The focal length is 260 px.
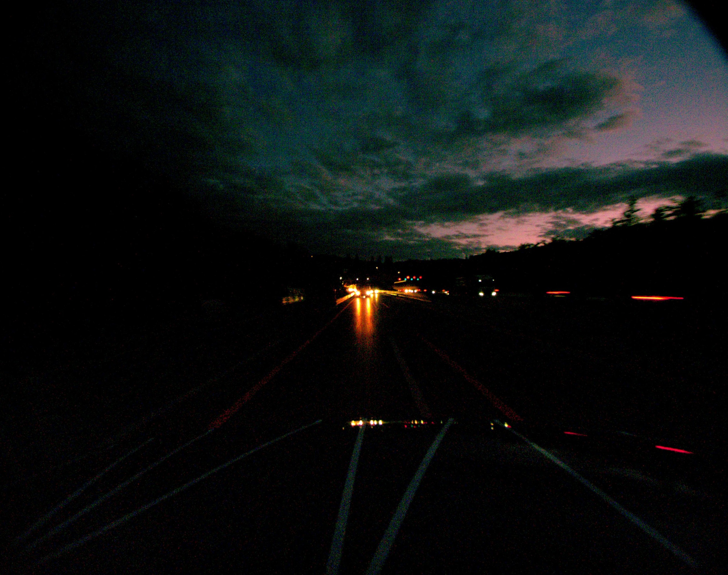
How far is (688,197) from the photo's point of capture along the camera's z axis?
36925 millimetres

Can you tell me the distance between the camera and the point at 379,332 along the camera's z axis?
9.83m

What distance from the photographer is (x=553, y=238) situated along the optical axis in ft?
207

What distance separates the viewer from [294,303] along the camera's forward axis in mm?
30516

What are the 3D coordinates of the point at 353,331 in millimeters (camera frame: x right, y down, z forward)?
(-470, 1611, 10041)

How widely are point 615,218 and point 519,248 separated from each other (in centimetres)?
2484

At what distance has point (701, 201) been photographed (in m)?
34.2

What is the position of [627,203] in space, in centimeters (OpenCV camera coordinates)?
(4539, -1501, 4431)

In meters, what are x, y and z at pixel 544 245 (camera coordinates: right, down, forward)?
(48.13, -12.10, 68.88)

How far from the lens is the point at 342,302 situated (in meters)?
29.4

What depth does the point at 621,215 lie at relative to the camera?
46.2 metres

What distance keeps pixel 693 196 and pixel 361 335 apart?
56.9 metres

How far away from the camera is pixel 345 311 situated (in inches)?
743

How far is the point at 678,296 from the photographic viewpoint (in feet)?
57.5

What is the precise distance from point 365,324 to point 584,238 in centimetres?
6806
